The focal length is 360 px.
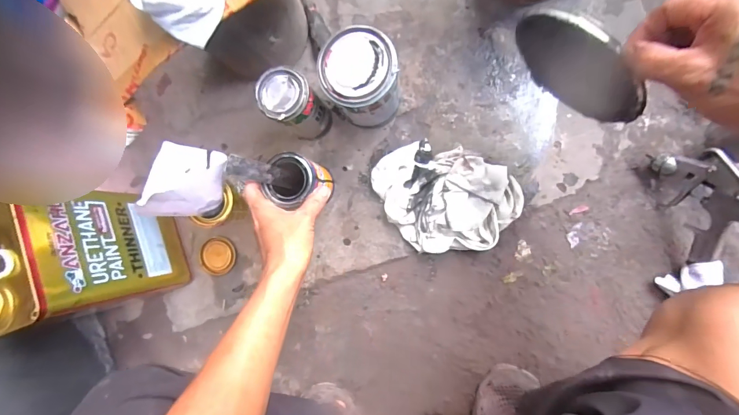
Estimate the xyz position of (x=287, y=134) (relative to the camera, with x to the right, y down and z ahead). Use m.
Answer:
(-0.138, -0.124, 0.619)

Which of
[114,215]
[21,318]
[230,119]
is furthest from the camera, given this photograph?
[230,119]

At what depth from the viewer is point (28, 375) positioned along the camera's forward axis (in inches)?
19.78

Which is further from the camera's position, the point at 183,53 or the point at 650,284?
the point at 183,53

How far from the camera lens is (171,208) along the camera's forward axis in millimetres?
463

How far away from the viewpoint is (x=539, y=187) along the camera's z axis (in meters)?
0.566

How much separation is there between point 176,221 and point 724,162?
0.802 metres

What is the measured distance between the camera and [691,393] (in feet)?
0.887

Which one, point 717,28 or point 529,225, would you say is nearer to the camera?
point 717,28

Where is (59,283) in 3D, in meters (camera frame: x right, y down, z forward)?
(-0.358, 0.088, 0.421)

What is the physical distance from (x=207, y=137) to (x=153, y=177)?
0.163 metres

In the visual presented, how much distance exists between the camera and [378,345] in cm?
61.0

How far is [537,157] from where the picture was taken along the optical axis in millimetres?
567

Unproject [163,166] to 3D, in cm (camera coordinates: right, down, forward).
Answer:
(-27.7, -5.5, 49.1)

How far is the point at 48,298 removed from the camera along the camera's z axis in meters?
0.407

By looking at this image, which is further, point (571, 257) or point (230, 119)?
point (230, 119)

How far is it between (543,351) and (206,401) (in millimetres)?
506

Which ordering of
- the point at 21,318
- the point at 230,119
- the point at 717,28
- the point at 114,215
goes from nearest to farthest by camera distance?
the point at 717,28
the point at 21,318
the point at 114,215
the point at 230,119

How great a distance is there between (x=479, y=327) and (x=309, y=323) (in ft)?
0.931

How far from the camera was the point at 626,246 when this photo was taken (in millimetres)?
555

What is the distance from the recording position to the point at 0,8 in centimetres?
73.4

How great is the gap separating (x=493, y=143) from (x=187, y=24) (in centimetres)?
44.5

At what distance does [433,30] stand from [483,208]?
0.298 m
